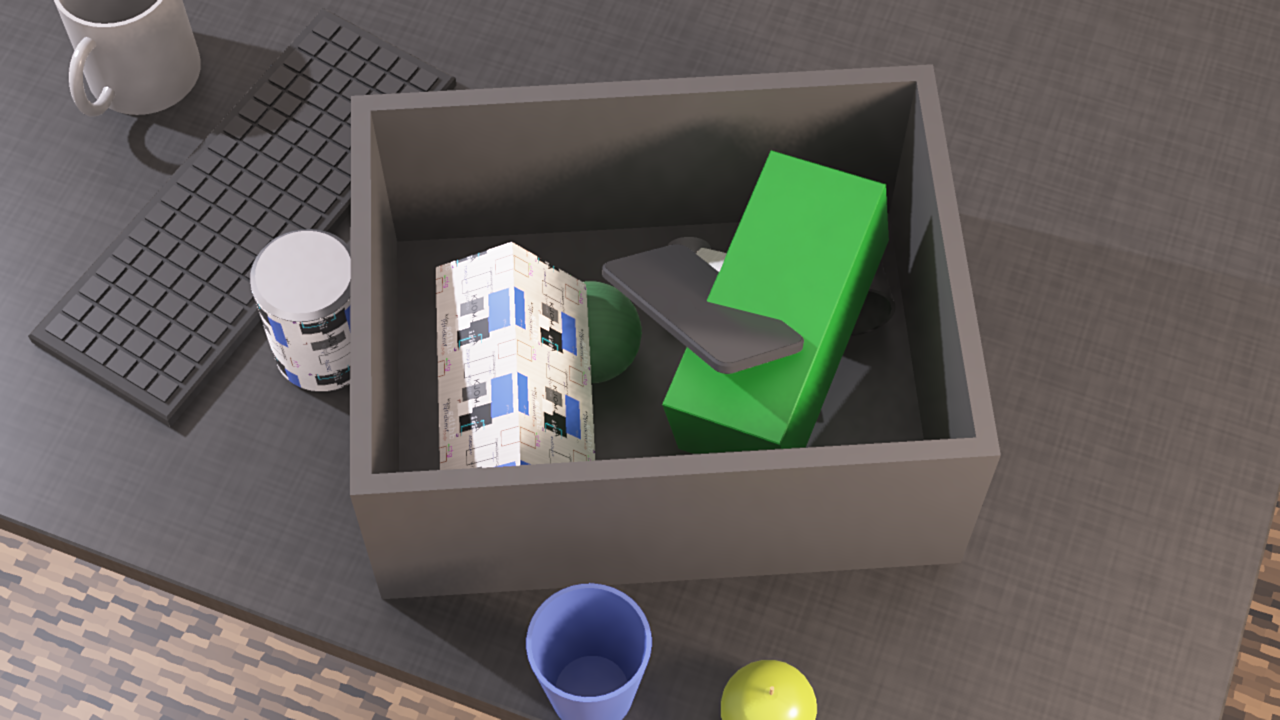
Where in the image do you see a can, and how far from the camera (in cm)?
(306, 306), 133.1 cm

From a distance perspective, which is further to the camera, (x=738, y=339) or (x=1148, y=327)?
(x=1148, y=327)

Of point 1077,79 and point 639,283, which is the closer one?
point 639,283

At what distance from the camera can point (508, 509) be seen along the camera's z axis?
1.23m

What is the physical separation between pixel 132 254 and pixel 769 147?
478mm

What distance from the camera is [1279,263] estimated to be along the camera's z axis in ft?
4.84

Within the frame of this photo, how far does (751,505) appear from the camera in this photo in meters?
1.25

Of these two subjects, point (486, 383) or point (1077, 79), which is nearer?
point (486, 383)

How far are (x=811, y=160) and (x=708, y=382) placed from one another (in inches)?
9.19

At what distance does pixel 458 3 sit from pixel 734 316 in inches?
18.03

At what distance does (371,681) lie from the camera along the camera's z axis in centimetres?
224.0

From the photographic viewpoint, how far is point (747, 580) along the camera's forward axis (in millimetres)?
1353

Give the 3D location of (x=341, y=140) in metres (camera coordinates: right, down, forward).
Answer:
(-0.229, -0.169, 1.509)

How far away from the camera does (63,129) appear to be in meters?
1.53

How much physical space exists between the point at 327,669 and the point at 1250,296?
3.929ft

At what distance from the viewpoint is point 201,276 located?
1450 millimetres

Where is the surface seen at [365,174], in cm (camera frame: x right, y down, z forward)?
(-18.3, -12.4, 131.0)

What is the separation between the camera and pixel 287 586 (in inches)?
53.18
